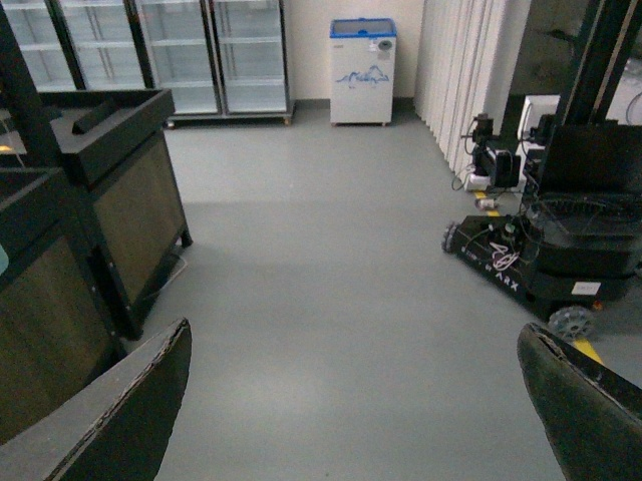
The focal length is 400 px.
what is distance of point [98, 456] to the camera
(in inches) Return JSON. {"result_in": 2.6}
Is point [74, 400] more than 5 inches from where the picture was taken? Return JSON. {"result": false}
I'd like the distance from the camera to point [130, 409]. (in inches) Return JSON. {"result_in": 2.9}
Give me the range from the camera to point [49, 449]. (in inches) Return JSON. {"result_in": 2.4}
Point [555, 354] is how far from the camera? (in inches) Return JSON. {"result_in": 3.4}
Judging from the image, how far is point [603, 428] from point [49, 449]? (in inches) Return JSON. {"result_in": 3.7}
